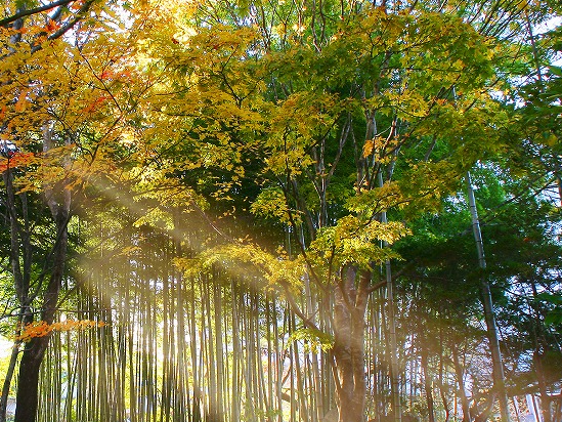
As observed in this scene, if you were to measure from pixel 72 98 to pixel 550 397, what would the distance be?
33.0 feet

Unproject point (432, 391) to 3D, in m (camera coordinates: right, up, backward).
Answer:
(3.47, -4.63, -13.97)

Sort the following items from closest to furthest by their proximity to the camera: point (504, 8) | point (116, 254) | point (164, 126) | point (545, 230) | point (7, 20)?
point (7, 20) < point (164, 126) < point (504, 8) < point (116, 254) < point (545, 230)

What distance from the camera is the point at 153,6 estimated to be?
4.64 m

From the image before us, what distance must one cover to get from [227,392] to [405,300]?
16.4ft

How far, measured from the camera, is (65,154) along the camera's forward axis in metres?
4.87

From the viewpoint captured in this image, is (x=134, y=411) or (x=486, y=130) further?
(x=134, y=411)

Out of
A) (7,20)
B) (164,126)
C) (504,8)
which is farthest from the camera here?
(504,8)

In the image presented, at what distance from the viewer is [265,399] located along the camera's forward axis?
43.7 feet

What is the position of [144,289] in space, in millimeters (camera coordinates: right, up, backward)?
(-3473, -1976, -11868)

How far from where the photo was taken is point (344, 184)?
867 cm

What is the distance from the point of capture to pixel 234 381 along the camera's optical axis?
41.8 ft

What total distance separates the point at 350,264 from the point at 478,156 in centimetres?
218

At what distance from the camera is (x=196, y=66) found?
200 inches

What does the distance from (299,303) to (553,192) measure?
4478mm

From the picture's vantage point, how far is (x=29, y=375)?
5.00m

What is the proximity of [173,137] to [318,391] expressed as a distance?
8753 mm

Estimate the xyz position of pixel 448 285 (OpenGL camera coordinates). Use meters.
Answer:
(3.03, -1.53, -11.22)

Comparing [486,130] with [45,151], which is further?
[486,130]

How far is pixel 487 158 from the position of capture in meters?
6.92

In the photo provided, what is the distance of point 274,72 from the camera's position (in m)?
6.98

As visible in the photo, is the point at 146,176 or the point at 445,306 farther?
the point at 445,306

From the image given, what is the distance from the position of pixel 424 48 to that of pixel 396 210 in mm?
2328
